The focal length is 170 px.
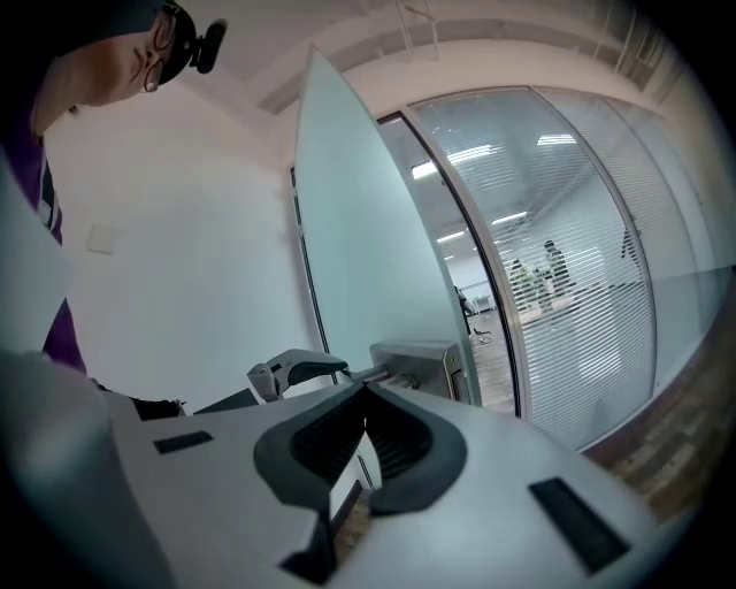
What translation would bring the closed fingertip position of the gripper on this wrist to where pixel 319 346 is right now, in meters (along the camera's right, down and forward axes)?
(-0.253, 0.231, 0.785)

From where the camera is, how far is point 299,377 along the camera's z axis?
0.201 m

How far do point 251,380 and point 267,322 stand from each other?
65.6cm

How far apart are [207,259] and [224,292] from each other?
0.141 m

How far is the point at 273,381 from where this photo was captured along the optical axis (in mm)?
144

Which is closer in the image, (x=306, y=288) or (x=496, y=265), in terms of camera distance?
(x=496, y=265)

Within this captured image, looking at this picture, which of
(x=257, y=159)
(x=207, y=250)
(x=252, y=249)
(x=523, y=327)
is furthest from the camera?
(x=257, y=159)

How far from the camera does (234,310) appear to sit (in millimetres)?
561

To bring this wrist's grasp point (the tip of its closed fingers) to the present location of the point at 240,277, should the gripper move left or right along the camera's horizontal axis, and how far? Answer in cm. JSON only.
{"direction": "left", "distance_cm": 51.7}

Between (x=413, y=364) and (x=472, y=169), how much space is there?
0.976m

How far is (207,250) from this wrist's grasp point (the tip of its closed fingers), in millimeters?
744

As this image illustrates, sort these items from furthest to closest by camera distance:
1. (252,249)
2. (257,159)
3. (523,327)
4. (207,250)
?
1. (257,159)
2. (252,249)
3. (523,327)
4. (207,250)

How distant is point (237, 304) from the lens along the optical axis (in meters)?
0.582

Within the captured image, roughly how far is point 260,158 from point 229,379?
4.154 ft

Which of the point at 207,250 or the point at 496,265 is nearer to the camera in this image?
the point at 207,250

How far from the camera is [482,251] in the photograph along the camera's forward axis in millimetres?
657

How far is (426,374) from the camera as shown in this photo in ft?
0.517

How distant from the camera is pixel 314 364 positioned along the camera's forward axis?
212 millimetres

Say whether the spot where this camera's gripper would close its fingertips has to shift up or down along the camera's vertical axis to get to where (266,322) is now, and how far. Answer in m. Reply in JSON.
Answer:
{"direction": "down", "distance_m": 0.072}

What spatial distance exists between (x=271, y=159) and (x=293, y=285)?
967 mm

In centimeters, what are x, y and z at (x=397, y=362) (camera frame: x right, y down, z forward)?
(3.7, 8.7, 20.9)

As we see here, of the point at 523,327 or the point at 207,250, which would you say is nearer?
the point at 207,250

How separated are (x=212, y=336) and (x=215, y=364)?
9.2 cm

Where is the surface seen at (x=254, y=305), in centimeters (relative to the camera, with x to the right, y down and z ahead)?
(-47.6, 4.9, 65.8)

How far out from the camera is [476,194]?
671mm

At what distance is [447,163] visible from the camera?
0.710m

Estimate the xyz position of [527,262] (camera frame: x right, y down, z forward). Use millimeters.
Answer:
(690, -134, 589)
